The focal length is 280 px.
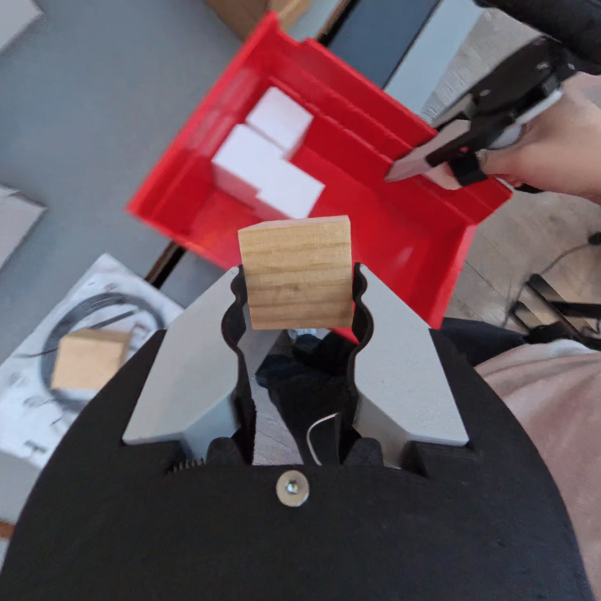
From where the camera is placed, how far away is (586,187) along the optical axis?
217 millimetres

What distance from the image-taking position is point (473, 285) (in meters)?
1.402

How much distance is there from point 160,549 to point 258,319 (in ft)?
0.340

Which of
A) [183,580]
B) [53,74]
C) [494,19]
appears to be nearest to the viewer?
[183,580]

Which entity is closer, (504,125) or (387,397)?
(387,397)

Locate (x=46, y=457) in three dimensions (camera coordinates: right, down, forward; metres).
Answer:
(-0.281, 0.173, 0.318)

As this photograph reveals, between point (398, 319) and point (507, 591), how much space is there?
65 mm

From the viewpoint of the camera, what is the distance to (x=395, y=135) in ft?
0.912

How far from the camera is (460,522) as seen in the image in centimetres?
4.7

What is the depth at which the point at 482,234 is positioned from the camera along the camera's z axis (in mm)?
1394

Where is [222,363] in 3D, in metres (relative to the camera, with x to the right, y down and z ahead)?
(-0.022, 0.018, 0.081)

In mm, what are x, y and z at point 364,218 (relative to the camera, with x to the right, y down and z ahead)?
(80, -103, 347)

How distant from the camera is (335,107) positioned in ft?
0.897

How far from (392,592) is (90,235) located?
389 mm

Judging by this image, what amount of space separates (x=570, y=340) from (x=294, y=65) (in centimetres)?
41.5

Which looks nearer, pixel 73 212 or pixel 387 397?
pixel 387 397

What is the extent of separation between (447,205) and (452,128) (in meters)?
0.095

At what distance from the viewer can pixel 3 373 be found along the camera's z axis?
30.3 centimetres

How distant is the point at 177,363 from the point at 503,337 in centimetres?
41.2

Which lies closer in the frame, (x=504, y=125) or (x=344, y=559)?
(x=344, y=559)

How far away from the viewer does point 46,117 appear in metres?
0.294

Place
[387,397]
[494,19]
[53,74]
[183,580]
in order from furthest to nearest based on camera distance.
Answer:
1. [494,19]
2. [53,74]
3. [387,397]
4. [183,580]

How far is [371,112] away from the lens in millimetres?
268
